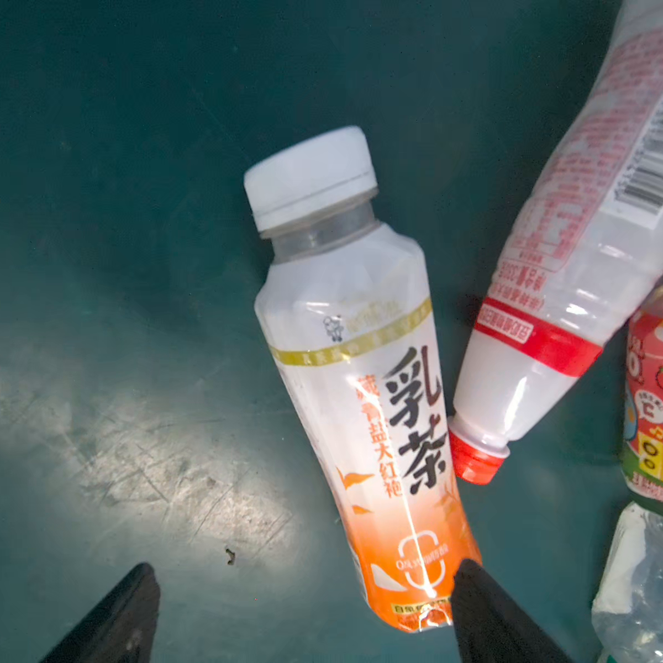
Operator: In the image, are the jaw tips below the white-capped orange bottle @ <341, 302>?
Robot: Yes
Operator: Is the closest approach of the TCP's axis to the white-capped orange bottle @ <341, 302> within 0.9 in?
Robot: No
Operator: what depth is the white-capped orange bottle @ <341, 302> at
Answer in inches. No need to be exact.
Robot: About 4 in
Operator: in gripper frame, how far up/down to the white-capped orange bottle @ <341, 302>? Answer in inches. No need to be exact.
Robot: Up by 2 in
